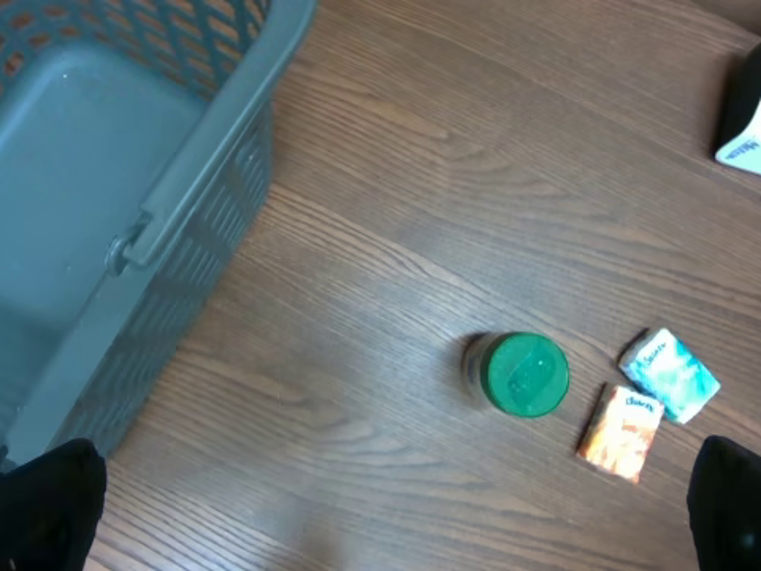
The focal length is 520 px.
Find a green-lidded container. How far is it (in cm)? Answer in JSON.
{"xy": [514, 362], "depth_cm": 39.5}
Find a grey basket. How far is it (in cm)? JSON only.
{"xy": [73, 129], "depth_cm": 46.8}
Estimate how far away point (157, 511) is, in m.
0.443
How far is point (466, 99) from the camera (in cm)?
50.5
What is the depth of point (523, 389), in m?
0.394
